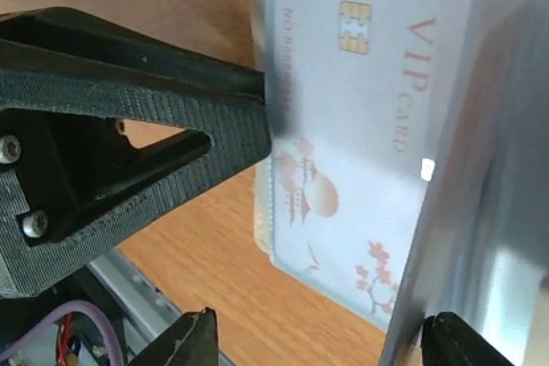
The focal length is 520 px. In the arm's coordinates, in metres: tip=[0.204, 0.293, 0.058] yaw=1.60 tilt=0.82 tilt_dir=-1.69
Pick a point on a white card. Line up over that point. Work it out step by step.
White card: pixel (365, 53)
Where the gripper would land: (443, 261)
Error right in the picture: about -0.022 m
Error up in the picture: about 0.046 m
Picture right, in the arm's axes = (cos(yaw), sin(yaw)) = (cos(1.60), sin(1.60)) = (-0.029, 1.000)
Picture up, in the arm's axes = (-sin(yaw), cos(yaw)) = (-1.000, -0.029)
Move = error right * picture right + error up * picture up = -0.022 * (-0.029, 1.000) + 0.046 * (-1.000, -0.029) = (-0.045, -0.023) m
Target = tip + move = (0.204, 0.293) + (-0.045, -0.023) = (0.159, 0.270) m
Distance to move = sqrt((-0.045)^2 + (-0.023)^2) = 0.051 m
Already lined up (within 0.02 m)? 0.051 >= 0.02, so no
